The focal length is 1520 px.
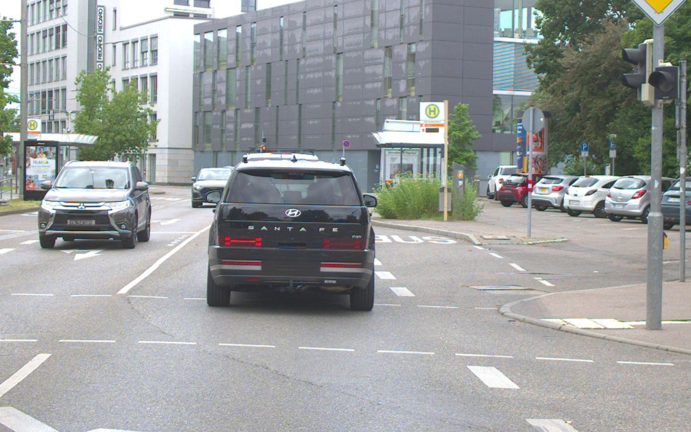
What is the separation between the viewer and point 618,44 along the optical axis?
58568 mm

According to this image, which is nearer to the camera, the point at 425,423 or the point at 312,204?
the point at 425,423

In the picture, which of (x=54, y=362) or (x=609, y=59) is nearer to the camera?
(x=54, y=362)

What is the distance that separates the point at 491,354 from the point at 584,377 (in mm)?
1515

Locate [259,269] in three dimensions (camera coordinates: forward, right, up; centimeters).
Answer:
(1602, -91, -56)

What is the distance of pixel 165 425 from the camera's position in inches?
372

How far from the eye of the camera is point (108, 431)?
9168mm

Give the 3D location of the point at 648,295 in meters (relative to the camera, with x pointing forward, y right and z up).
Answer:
(19.87, 3.94, -1.03)

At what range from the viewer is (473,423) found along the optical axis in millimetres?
9745

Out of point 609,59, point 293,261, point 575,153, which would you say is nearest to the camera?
point 293,261

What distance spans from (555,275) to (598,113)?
3709 centimetres

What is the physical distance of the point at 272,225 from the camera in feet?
52.3

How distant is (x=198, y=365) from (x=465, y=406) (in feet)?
8.61

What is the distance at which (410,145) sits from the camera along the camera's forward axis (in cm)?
4920

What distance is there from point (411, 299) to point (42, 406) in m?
9.98

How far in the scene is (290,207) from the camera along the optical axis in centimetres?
1600

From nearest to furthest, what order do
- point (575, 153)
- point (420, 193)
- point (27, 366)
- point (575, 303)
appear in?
point (27, 366), point (575, 303), point (420, 193), point (575, 153)

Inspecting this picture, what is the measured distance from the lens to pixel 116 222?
28484 mm

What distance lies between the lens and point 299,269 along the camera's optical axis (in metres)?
15.9

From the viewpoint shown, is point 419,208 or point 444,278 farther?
point 419,208

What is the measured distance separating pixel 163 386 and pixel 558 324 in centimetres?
675

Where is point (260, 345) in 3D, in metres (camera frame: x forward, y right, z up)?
(13.85, -0.77, -1.17)

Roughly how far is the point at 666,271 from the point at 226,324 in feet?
40.0
